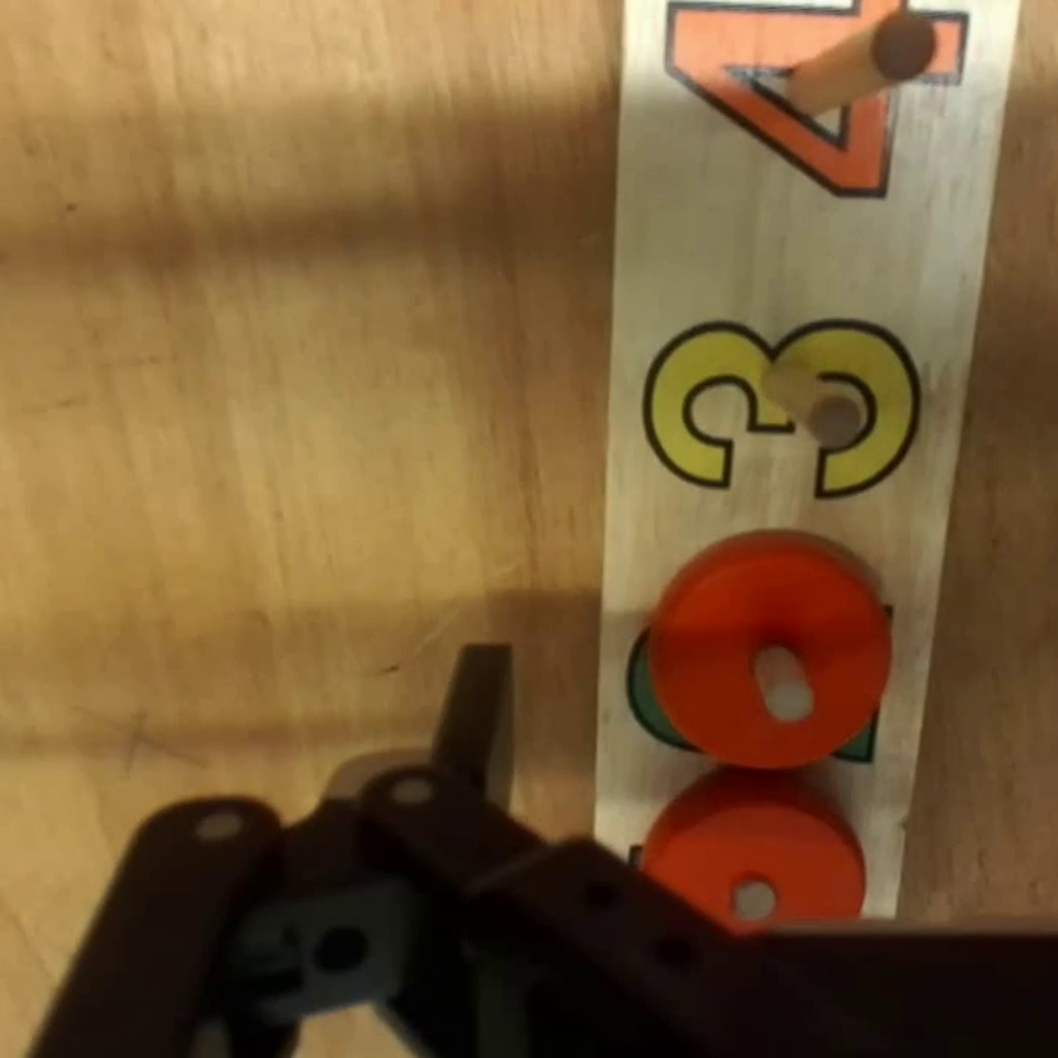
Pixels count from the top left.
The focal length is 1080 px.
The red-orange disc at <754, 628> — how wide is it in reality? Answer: approx. 40 mm
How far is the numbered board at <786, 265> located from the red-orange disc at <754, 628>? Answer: approx. 56 mm
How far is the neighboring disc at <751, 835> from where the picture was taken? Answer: approx. 175 mm
